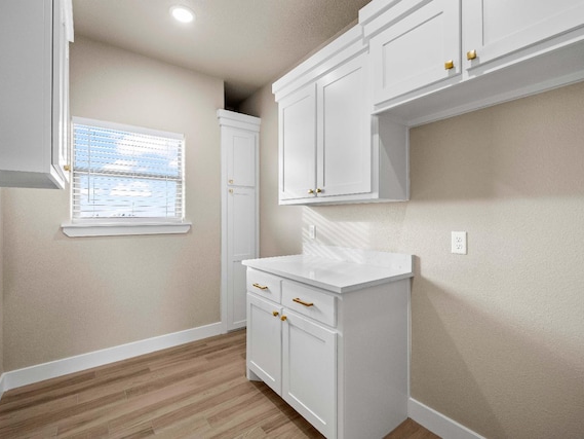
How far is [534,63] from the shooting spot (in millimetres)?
1129

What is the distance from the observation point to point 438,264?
5.79ft

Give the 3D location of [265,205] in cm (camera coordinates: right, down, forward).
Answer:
(-31, -17, 349)

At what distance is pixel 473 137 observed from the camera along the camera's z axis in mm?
1603

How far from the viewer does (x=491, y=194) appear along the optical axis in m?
1.53

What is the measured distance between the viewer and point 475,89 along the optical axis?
4.56 feet

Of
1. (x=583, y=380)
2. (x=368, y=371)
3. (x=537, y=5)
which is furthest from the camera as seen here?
(x=368, y=371)

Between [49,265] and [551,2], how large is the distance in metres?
3.41

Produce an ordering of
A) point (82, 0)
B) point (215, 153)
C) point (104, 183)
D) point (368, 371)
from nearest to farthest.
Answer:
point (368, 371)
point (82, 0)
point (104, 183)
point (215, 153)

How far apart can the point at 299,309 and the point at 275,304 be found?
265 millimetres

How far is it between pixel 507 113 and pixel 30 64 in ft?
6.48

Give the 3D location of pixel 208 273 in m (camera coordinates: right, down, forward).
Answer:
(-0.91, 0.60, 3.27)

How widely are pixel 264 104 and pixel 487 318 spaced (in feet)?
9.90

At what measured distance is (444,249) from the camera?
174cm

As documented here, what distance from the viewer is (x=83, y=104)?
258 centimetres

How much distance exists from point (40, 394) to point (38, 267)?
944mm

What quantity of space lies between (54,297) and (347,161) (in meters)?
2.59

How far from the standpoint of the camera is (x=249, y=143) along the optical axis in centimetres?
351

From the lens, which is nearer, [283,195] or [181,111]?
[283,195]

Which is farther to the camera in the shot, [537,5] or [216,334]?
[216,334]

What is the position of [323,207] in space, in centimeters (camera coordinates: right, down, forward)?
(28, -11, 256)

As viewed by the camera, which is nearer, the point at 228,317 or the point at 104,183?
the point at 104,183

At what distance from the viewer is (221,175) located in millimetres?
3335
